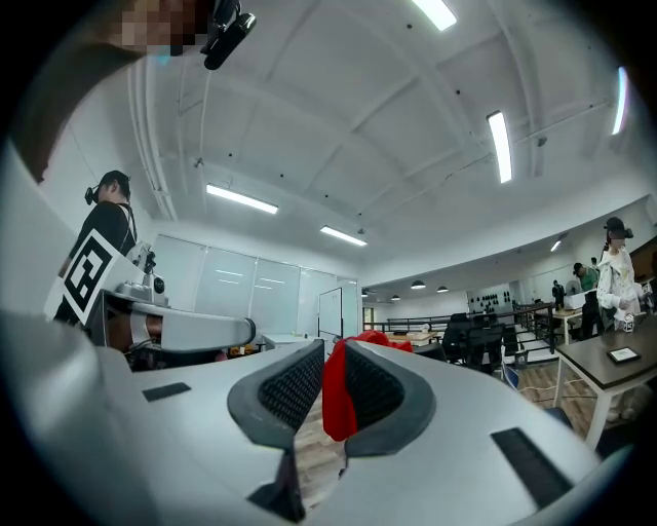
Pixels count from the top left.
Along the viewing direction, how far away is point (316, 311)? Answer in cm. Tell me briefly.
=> Point (316, 311) sits 421.6 centimeters from the camera.
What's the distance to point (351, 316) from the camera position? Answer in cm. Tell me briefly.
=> In this image, the depth of point (351, 316) is roughly 486.4 centimeters.
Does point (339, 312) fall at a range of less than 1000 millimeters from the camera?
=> nope
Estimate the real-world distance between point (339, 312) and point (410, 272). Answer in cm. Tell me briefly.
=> The distance of point (339, 312) from point (410, 272) is about 239.0 centimeters.
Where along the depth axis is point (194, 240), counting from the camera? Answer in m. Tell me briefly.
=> Point (194, 240) is at a depth of 2.771 meters.
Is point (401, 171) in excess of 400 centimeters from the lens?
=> nope
